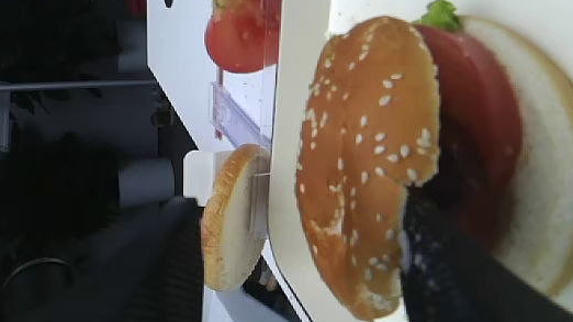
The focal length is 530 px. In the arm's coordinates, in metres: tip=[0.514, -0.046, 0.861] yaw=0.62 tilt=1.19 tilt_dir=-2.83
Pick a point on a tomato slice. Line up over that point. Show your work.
Tomato slice: pixel (487, 119)
Where the gripper would land: (345, 233)
Offset right in the picture ≈ -0.012 m, ignoring height (the point only appears right of the landing spot because of the viewpoint)
Offset up in the picture ≈ 0.022 m
Picture right, in the arm's axes = (cos(yaw), sin(yaw)) = (cos(0.62), sin(0.62)) = (0.814, 0.581)
Picture up, in the arm's axes = (-sin(yaw), cos(yaw)) = (-0.581, 0.814)
Move = offset right * picture right + offset up * picture up = -0.012 * (0.814, 0.581) + 0.022 * (-0.581, 0.814) = (-0.023, 0.011) m
New position = tip + move = (0.514, -0.046) + (-0.023, 0.011) = (0.491, -0.035) m
Distance to move = sqrt((-0.023)^2 + 0.011^2) = 0.025 m
Lined up before the move (within 0.02 m)? 0.025 >= 0.02, so no
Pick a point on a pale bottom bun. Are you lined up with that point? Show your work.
Pale bottom bun: pixel (563, 174)
Where the gripper would land: (345, 233)
Offset right in the picture ≈ 0.004 m
Offset up in the picture ≈ 0.009 m
Picture right, in the arm's axes = (cos(yaw), sin(yaw)) = (cos(0.62), sin(0.62)) = (0.814, 0.581)
Picture up, in the arm's axes = (-sin(yaw), cos(yaw)) = (-0.581, 0.814)
Move = offset right * picture right + offset up * picture up = 0.004 * (0.814, 0.581) + 0.009 * (-0.581, 0.814) = (-0.002, 0.010) m
New position = tip + move = (0.514, -0.046) + (-0.002, 0.010) = (0.512, -0.036) m
Distance to move = sqrt((-0.002)^2 + 0.010^2) = 0.010 m
Lined up (within 0.02 m)? 0.010 < 0.02, so yes
